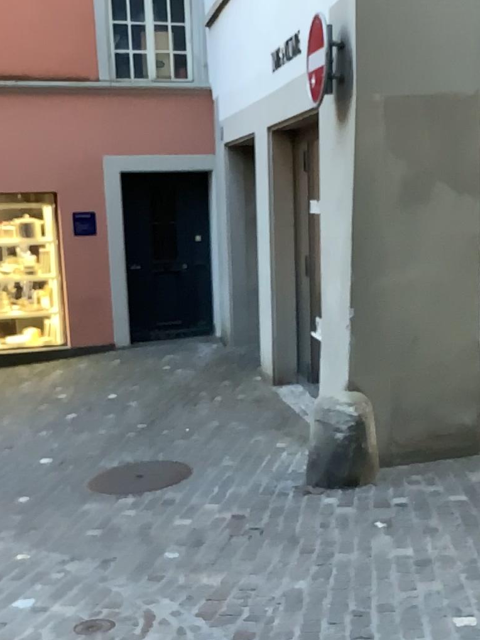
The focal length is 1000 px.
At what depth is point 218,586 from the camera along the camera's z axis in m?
4.55

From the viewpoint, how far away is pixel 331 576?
15.0ft

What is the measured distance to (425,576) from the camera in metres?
4.48

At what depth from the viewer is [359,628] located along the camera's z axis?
395cm

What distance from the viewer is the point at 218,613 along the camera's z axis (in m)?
4.22
